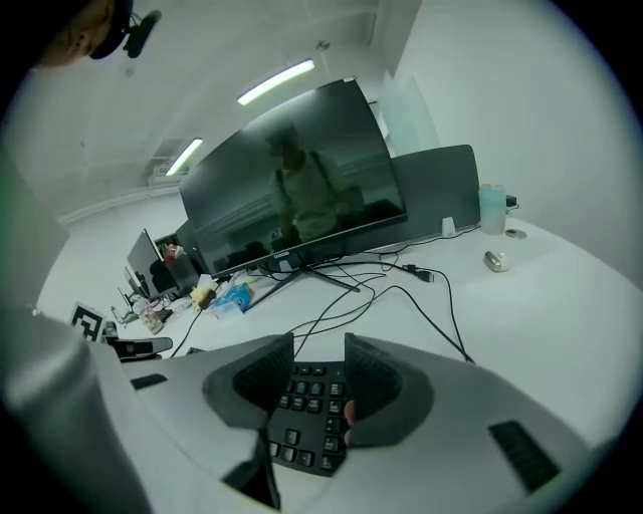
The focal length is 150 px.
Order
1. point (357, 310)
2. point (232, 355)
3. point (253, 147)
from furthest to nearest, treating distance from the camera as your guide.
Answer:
1. point (253, 147)
2. point (357, 310)
3. point (232, 355)

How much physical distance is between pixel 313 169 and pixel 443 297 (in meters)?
0.350

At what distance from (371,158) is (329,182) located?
101 mm

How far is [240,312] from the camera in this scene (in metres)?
0.388

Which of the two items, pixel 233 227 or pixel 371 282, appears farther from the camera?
pixel 233 227

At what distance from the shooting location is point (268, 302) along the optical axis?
404mm

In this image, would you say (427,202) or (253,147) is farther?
(427,202)

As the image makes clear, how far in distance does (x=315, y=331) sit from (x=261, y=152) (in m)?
0.408

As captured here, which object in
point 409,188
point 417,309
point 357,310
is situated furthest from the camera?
point 409,188

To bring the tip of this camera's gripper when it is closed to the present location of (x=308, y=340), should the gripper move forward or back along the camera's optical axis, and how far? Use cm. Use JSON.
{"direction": "forward", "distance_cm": 13.8}

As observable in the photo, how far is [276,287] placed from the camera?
1.451 feet

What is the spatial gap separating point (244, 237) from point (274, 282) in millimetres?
196

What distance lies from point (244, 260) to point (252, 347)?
1.226 ft

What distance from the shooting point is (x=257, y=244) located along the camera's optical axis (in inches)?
14.89

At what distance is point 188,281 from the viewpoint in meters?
0.718

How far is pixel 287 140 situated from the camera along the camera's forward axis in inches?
11.15

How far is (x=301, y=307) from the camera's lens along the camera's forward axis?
1.099 feet

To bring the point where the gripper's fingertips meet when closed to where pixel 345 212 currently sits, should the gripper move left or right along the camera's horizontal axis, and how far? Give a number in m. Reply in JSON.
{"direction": "right", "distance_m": 0.058}

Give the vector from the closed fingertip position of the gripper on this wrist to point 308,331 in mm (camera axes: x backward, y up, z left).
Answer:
(-157, -79, 15)

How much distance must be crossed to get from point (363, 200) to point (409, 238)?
212 mm

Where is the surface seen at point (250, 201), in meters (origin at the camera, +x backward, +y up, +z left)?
(-0.345, 0.146, 0.175)

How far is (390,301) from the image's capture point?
256 mm

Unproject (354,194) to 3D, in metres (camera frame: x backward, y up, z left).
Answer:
(-0.298, 0.137, -0.069)

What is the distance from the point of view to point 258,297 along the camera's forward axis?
45.4 centimetres

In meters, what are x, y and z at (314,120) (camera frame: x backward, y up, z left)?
(-0.260, 0.301, 0.013)

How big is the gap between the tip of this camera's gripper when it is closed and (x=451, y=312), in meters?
0.214

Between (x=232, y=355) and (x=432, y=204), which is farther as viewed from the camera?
(x=432, y=204)
